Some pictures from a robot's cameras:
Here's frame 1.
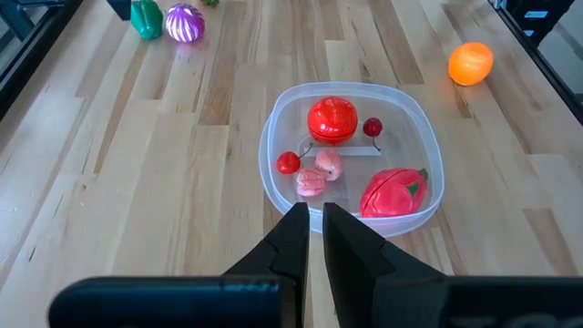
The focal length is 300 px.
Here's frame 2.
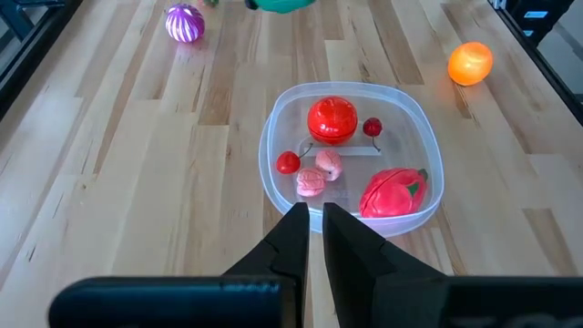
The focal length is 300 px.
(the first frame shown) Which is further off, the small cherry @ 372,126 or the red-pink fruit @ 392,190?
The small cherry.

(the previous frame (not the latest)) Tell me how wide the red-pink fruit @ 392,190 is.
5.5 centimeters.

